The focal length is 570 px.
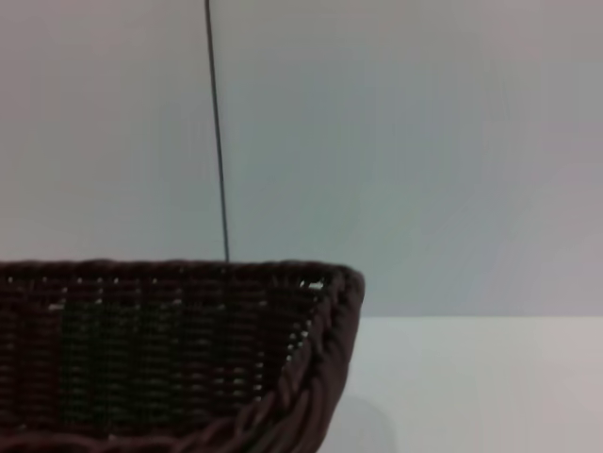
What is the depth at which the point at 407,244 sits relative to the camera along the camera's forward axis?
1.664ft

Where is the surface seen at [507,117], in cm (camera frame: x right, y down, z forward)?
(15.8, -8.7, 45.4)

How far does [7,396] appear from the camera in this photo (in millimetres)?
419

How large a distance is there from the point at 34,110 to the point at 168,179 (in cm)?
11.9

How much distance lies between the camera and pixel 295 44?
17.45 inches

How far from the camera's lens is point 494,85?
0.442m

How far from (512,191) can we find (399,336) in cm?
15.6

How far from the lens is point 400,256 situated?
51.2 cm

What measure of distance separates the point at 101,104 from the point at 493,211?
33.9cm

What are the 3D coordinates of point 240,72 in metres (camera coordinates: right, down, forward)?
(-0.053, -0.124, 0.455)

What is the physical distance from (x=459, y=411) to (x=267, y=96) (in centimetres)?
27.8

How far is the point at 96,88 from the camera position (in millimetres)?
465

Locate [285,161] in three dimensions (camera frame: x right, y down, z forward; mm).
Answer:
(-19, -56, 484)

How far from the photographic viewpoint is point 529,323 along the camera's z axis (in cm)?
51.2

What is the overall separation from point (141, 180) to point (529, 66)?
328 millimetres

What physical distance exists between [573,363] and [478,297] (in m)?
0.098

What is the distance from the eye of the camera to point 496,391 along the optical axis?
0.422m

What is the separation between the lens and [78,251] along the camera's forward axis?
0.536 m
